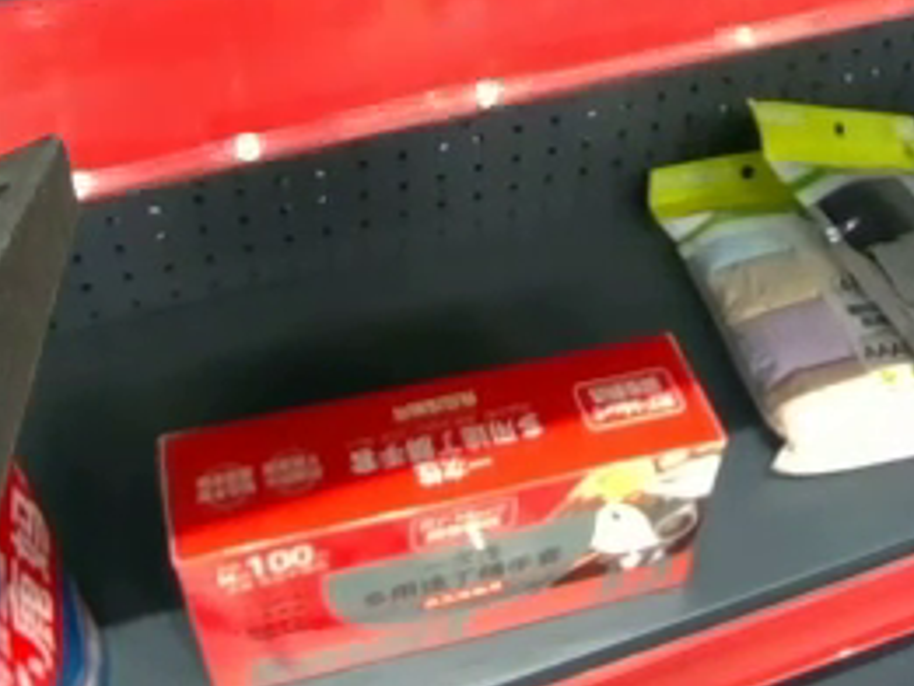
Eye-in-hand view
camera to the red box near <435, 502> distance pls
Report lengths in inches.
18.7 inches.
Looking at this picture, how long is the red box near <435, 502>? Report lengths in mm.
236 millimeters.
